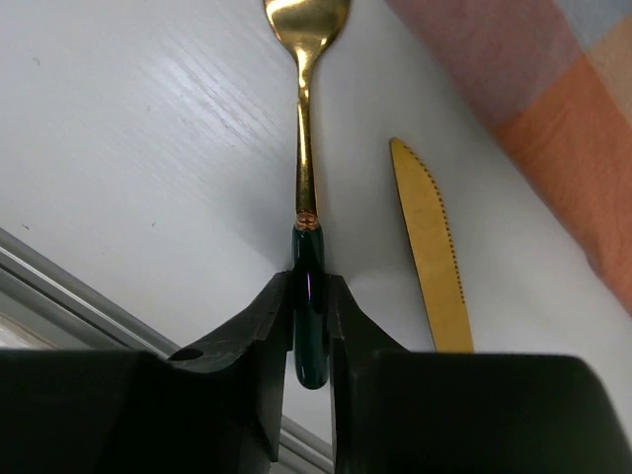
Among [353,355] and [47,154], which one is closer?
[353,355]

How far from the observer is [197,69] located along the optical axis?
0.380 ft

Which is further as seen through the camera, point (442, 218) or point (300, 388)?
point (300, 388)

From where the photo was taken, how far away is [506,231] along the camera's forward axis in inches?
5.17

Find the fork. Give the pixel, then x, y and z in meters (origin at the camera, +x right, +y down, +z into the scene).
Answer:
[304,147], at (-0.006, -0.027, 0.122)

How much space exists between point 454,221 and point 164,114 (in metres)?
0.10

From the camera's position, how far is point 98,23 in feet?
0.37

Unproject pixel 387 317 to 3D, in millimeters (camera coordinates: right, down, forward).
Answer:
(26, 34, 158)

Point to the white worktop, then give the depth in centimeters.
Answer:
(147,128), 12.8 centimeters

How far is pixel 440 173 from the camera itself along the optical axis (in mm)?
123

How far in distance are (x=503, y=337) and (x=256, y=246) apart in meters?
0.10

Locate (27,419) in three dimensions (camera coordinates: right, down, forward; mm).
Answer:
(-23, 15, 30)

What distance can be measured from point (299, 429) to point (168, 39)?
19.1cm

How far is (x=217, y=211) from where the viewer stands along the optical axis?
0.14m

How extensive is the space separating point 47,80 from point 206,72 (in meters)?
0.05

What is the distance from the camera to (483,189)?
0.408ft

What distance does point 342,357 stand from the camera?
74 millimetres

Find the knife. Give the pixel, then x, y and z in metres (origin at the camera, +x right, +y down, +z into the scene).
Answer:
(430, 247), at (0.036, 0.005, 0.134)

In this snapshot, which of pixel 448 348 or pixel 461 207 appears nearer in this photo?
pixel 461 207

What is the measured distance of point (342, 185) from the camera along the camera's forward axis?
13.0 centimetres
